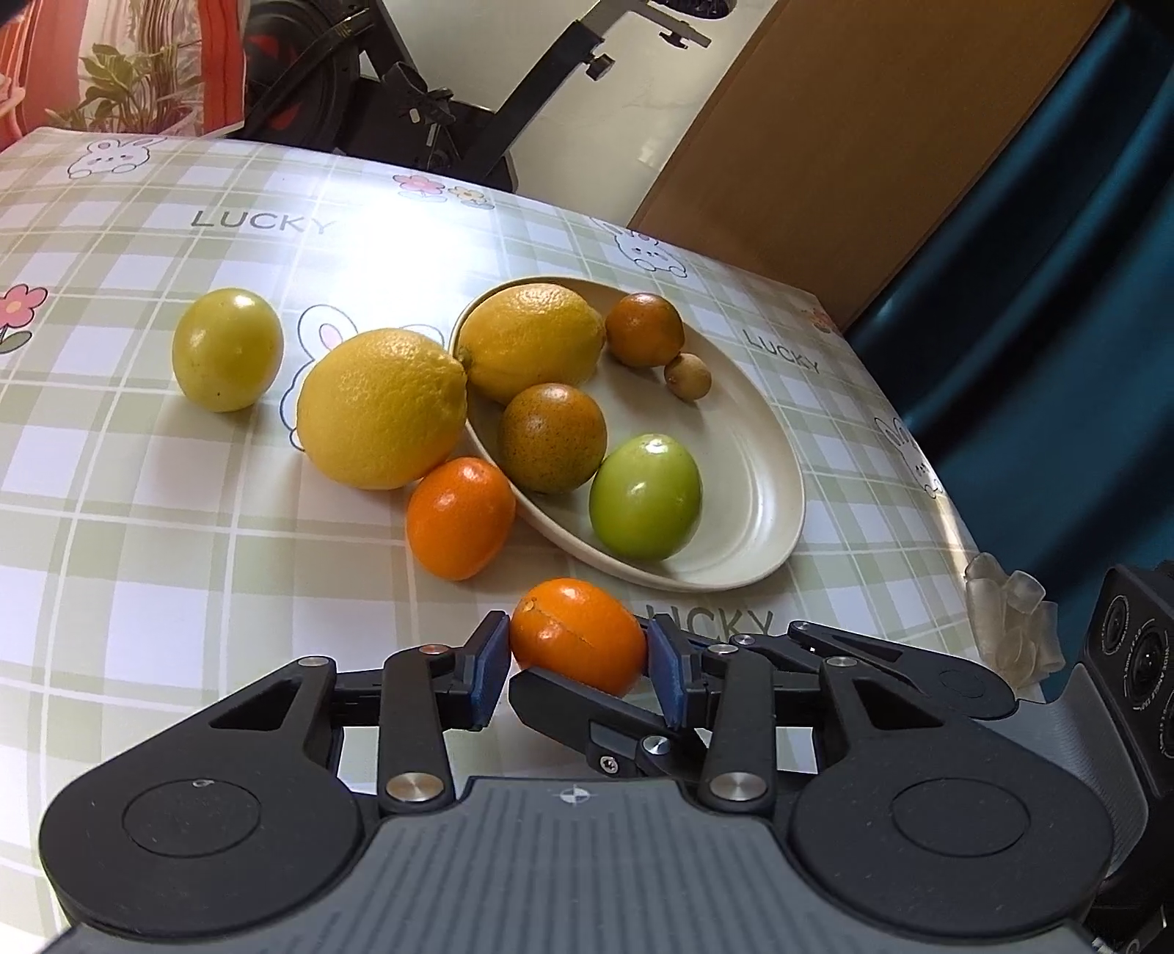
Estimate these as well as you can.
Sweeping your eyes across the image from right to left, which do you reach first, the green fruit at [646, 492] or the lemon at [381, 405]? the green fruit
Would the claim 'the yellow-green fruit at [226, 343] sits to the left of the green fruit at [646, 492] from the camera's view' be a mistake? no
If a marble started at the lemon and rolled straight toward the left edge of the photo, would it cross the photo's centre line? no
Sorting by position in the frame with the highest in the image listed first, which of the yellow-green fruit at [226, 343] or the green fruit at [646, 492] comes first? the yellow-green fruit
